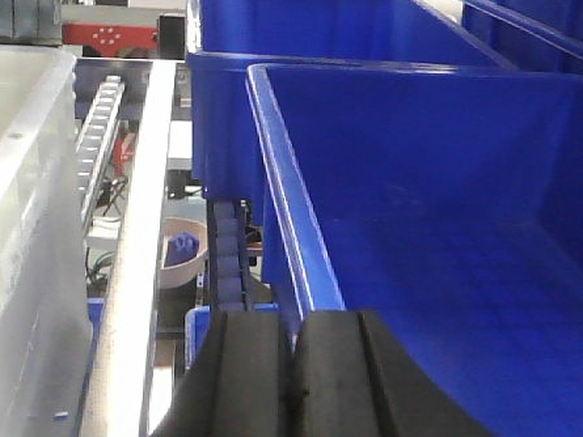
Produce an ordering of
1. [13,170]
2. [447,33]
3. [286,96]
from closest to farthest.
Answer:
[13,170] < [286,96] < [447,33]

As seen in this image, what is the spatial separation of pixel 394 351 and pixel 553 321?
520mm

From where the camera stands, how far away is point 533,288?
61.6 centimetres

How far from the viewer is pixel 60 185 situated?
0.391 metres

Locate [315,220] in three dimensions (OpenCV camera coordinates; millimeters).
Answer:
(14, 1, 374)

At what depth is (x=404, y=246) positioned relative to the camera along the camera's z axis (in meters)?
0.665

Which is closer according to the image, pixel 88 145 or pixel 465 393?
pixel 465 393

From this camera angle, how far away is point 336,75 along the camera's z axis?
2.016ft

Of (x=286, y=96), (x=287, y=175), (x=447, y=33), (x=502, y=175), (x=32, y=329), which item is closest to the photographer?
(x=32, y=329)

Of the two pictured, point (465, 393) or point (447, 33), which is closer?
point (465, 393)

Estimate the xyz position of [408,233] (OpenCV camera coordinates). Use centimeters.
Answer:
(12.3, 1.6, 68.4)

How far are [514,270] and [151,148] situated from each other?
44.1cm

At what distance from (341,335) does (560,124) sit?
0.637 m

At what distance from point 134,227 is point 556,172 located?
1.442ft

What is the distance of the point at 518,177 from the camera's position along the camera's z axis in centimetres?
70.1

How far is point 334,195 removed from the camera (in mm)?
686

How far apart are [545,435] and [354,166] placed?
0.311 metres

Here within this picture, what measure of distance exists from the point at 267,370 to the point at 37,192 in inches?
10.42

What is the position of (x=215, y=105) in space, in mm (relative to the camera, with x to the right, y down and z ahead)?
(-79, -119, 673)

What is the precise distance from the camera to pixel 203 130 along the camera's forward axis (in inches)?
27.34

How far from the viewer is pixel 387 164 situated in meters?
0.672

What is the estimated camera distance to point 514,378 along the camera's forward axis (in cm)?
50.9

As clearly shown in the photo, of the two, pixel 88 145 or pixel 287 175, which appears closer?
pixel 287 175
